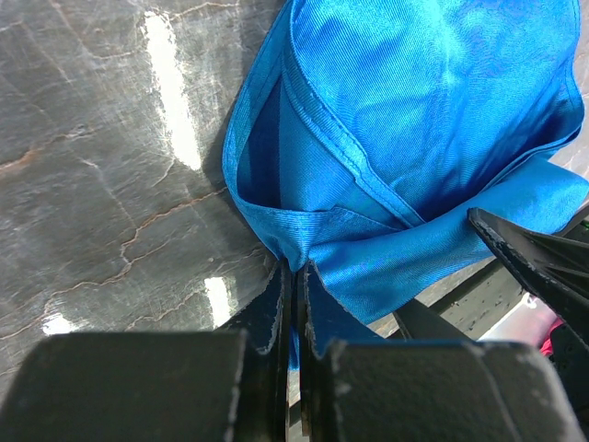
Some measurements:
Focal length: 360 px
[INFO] the spot at (38, 329) distance from viewpoint (millimeters): 103
[INFO] proximity winner the spot at (564, 21) vs the spot at (73, 76): spot at (73, 76)
[INFO] range to the spot at (240, 285) (millimeters): 145
[INFO] range the spot at (155, 177) to the spot at (73, 76) (millimeters): 32
[INFO] the spot at (155, 177) distance to camera (millimeters): 103
[INFO] straight-line distance the spot at (240, 285) to the spot at (144, 113) (millimeters): 76
[INFO] the spot at (62, 254) z-depth (millimeters): 97
[INFO] spatial distance the spot at (38, 329) to the spot at (62, 254) (millimeters): 25
